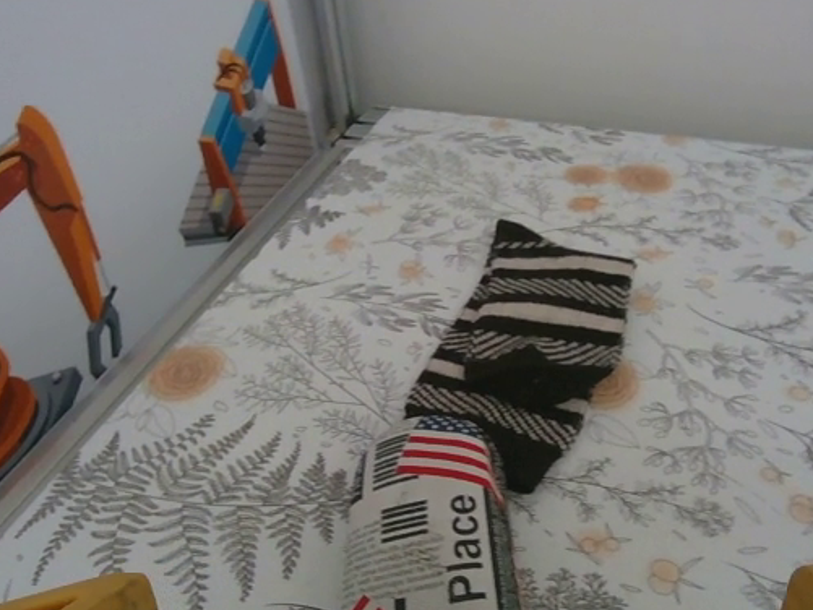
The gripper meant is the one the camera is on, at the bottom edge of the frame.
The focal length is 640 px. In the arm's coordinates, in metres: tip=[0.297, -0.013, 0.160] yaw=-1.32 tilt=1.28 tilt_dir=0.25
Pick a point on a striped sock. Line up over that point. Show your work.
Striped sock: pixel (536, 343)
Going straight down, the gripper lands: below the picture
Gap right in the picture ≈ 0.036 m
Gap up in the picture ≈ 0.204 m
Picture right, in the arm's axes = (cos(yaw), sin(yaw)) = (cos(-1.32), sin(-1.32)) = (0.248, -0.969)
Picture up, in the arm's axes = (-sin(yaw), cos(yaw)) = (0.969, 0.248)
Move = gap right × picture right + gap up × picture up = 0.036 × (0.248, -0.969) + 0.204 × (0.969, 0.248) = (0.207, 0.016) m
New position = tip + move = (0.297, -0.013) + (0.207, 0.016) = (0.504, 0.003) m
Distance to move = √(0.207² + 0.016²) = 0.208 m
Lined up before moving (within 0.02 m)? 0.208 ≥ 0.02, so no
